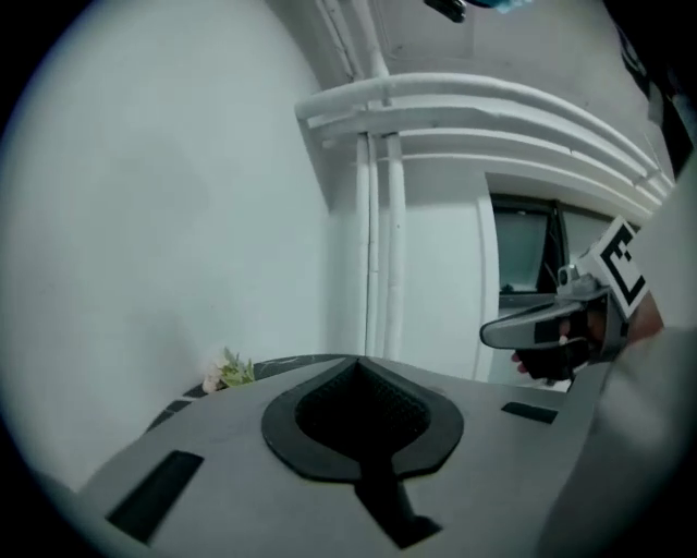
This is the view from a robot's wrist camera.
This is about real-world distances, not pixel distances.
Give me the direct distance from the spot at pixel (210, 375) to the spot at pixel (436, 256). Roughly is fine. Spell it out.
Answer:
One thousand one hundred forty-nine millimetres
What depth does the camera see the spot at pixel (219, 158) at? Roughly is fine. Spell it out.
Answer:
Three hundred sixty-five millimetres
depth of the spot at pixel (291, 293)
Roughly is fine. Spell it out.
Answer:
Seven hundred sixty-five millimetres
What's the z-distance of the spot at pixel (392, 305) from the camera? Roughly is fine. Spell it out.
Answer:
Eight hundred five millimetres
